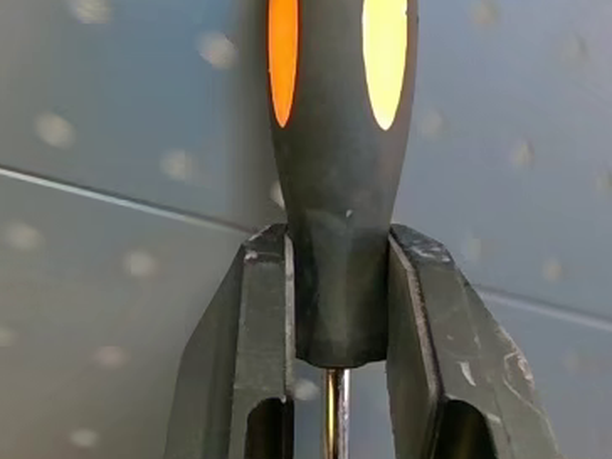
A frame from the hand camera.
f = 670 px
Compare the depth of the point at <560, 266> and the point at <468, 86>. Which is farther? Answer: The point at <560, 266>
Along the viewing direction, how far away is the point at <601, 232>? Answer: Approximately 171 mm
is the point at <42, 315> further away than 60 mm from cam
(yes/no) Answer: Yes
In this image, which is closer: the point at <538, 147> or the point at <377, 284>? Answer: The point at <377, 284>
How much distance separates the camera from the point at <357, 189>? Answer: Approximately 110 mm
